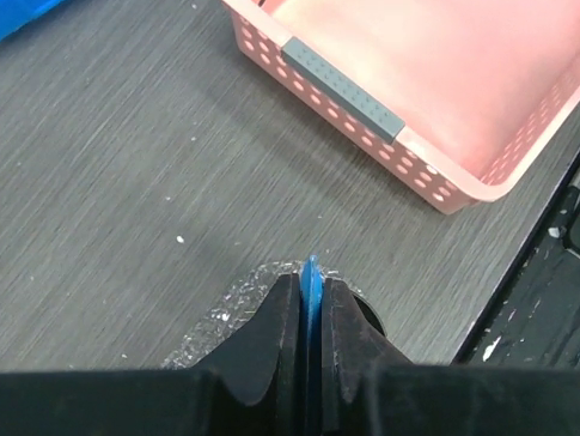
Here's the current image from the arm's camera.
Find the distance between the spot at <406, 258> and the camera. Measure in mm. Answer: Around 344 mm.
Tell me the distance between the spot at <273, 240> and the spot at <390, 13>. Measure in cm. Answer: My estimate is 19 cm.
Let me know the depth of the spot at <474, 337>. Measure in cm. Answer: About 34 cm.
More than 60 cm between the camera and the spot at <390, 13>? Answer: Nope.
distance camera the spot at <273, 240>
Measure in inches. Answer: Around 14 in.
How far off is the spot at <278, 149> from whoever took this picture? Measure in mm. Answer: Its depth is about 360 mm.
